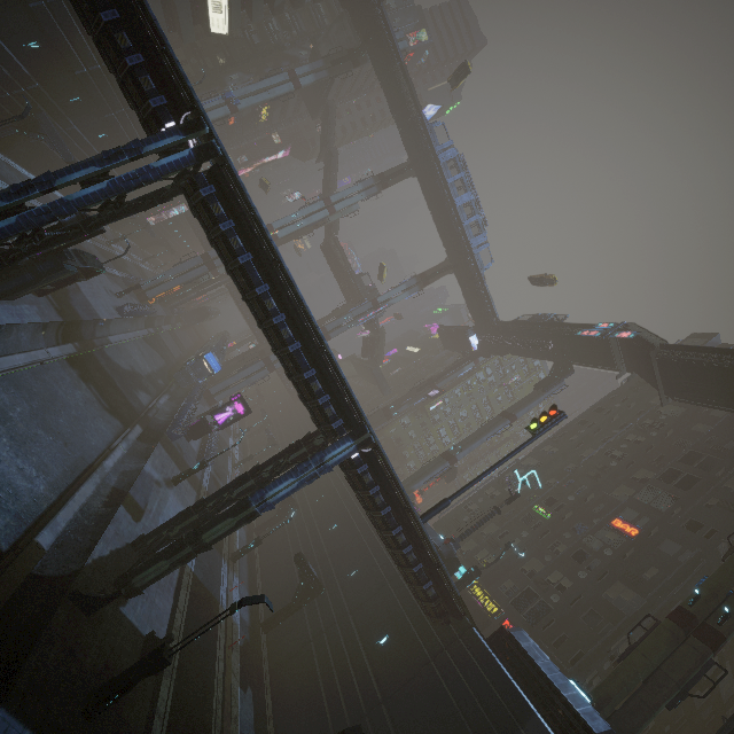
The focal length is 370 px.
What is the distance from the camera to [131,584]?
48.6ft

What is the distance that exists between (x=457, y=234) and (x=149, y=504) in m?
48.1

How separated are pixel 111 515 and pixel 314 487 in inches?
990

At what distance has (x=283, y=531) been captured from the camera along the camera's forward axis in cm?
3578

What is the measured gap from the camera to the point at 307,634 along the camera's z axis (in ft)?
79.6

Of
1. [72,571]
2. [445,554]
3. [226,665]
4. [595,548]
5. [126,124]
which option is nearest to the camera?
[72,571]

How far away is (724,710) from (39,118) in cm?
7476

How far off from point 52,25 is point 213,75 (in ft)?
135

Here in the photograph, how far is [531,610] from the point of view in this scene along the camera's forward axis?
29.1 m

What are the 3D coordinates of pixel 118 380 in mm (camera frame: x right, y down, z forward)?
(-19885, 1056, 29391)

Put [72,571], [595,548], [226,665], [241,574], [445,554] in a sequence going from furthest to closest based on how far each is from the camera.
[595,548] → [241,574] → [445,554] → [226,665] → [72,571]

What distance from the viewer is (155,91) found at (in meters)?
12.8

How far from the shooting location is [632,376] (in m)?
38.8

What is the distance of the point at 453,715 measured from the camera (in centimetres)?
1698

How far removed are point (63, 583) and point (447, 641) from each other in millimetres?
18194

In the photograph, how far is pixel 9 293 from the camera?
1830 centimetres

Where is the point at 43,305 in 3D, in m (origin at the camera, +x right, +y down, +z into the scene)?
(-19.44, -3.68, 22.02)

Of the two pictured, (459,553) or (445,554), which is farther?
(459,553)

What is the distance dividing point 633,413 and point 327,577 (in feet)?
134

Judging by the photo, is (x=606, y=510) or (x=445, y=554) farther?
(x=606, y=510)

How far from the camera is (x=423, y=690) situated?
18578 mm

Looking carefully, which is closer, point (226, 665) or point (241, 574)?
point (226, 665)

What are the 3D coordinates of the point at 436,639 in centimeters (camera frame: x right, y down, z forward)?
(384, 1509, 2033)
